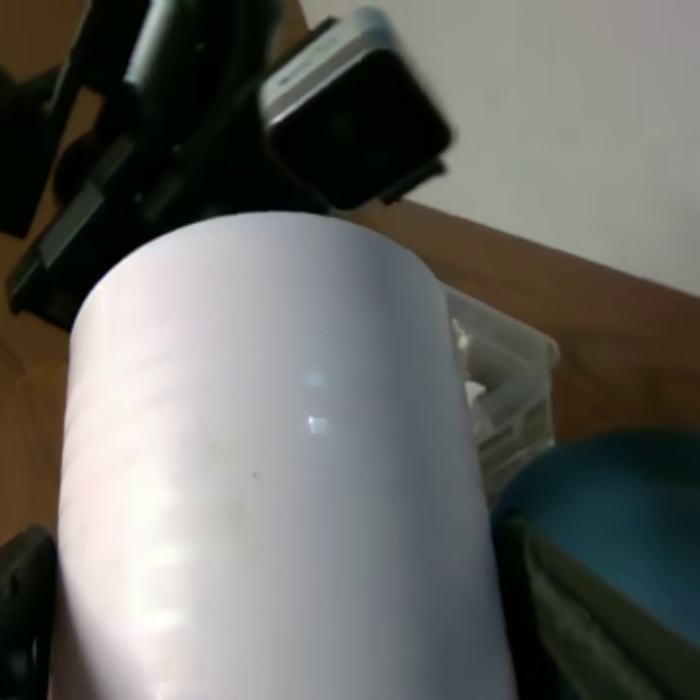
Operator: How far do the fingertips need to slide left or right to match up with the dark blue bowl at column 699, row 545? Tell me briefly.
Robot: 267 mm to the right, roughly.
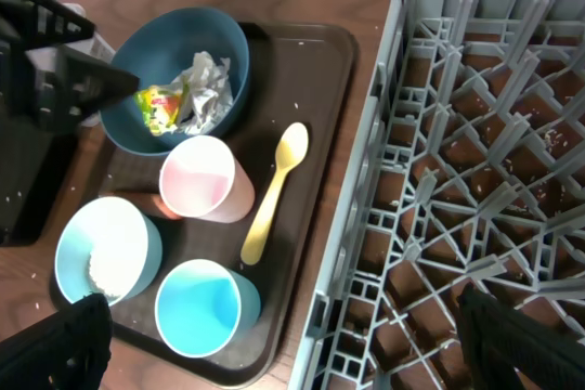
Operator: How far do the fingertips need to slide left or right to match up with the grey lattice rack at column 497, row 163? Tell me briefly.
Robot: 196 mm to the right, roughly.
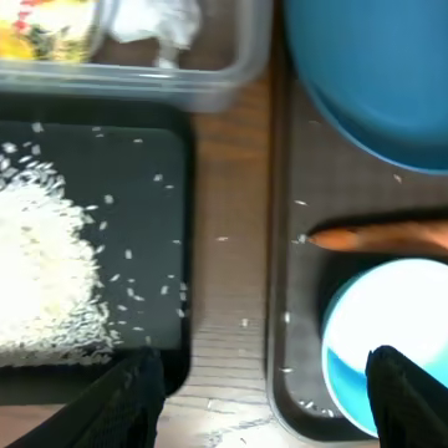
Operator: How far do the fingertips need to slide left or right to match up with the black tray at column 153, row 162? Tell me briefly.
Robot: 75 mm to the left, roughly.
